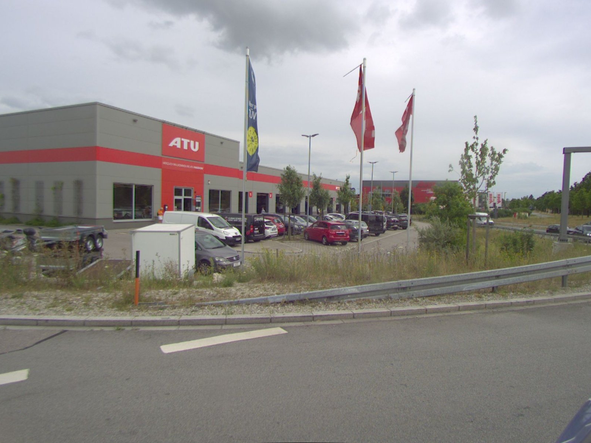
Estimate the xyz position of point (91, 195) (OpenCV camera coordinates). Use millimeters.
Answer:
(-14951, -1849, 27317)

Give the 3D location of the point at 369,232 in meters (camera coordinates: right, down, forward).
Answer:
(7.30, 1.04, 35.82)

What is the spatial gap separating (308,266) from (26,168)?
1230 inches

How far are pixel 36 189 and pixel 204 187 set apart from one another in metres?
13.8

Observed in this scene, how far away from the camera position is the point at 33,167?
3046 cm

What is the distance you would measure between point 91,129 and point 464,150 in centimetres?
2573

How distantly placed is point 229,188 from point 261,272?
3349 cm

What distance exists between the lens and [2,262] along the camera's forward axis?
25.5 ft

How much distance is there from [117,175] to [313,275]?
24.7 metres

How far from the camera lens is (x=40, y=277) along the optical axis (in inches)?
329

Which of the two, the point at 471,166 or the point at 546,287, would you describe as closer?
the point at 546,287

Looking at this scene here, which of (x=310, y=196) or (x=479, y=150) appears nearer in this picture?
(x=479, y=150)

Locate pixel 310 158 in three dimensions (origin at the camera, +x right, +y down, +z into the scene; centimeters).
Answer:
(120, -488, 2945)

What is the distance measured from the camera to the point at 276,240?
24759mm

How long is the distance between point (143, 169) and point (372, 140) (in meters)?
22.3

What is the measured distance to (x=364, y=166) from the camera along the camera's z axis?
13240 mm

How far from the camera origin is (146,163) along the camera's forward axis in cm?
3096

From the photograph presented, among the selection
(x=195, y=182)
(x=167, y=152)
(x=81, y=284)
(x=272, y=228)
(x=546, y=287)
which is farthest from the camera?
(x=195, y=182)

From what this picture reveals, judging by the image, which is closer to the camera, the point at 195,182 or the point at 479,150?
the point at 479,150

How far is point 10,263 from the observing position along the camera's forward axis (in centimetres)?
764

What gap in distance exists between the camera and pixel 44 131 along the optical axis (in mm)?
29587

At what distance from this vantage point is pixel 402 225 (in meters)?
44.6

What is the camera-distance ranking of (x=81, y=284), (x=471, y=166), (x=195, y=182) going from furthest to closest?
(x=195, y=182)
(x=471, y=166)
(x=81, y=284)
